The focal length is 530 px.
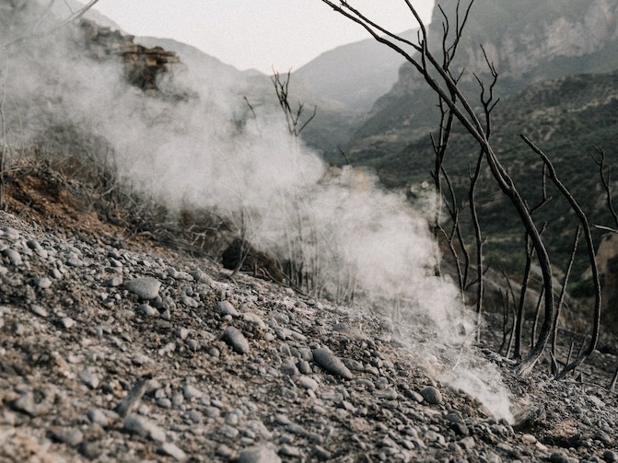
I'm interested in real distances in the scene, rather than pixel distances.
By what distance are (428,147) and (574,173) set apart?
64.0 ft

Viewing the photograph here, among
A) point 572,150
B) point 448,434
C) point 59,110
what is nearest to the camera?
point 448,434

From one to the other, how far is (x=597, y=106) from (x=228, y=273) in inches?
1777

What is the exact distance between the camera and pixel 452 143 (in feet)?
158

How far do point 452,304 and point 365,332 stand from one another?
18.0 ft

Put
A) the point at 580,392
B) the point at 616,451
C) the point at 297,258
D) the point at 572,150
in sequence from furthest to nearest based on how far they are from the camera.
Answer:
the point at 572,150, the point at 297,258, the point at 580,392, the point at 616,451

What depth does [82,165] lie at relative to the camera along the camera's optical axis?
1068cm

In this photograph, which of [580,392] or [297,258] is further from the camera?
[297,258]

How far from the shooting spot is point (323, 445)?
95.4 inches

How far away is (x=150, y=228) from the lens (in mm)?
8827

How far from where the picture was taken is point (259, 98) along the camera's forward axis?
15.9 m

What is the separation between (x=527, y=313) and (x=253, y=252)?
27.0 ft

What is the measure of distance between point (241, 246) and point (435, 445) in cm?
632

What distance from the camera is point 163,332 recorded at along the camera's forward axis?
9.99 feet

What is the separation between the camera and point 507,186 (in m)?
3.86

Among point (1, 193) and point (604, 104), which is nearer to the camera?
point (1, 193)

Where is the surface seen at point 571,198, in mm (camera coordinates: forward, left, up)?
(4156, -2041, 267)

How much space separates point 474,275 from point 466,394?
11.4 meters

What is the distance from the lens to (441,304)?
8.53 meters

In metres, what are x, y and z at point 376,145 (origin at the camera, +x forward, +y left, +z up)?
(71.53, -9.08, 11.74)

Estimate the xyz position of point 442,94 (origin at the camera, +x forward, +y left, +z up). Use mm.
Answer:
(3136, -796, 824)

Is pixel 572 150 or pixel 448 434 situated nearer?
pixel 448 434

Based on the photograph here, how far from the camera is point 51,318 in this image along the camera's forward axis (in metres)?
2.76
